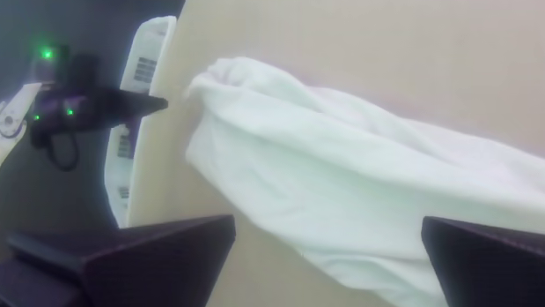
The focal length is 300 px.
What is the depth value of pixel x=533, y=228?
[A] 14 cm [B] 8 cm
[A] 14 cm
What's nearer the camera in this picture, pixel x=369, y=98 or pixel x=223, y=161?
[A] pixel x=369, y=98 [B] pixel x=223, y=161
[A] pixel x=369, y=98
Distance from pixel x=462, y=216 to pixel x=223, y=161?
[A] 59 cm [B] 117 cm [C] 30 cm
[C] 30 cm
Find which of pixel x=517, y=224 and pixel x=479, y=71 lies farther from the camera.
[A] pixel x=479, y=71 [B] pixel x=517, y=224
[A] pixel x=479, y=71
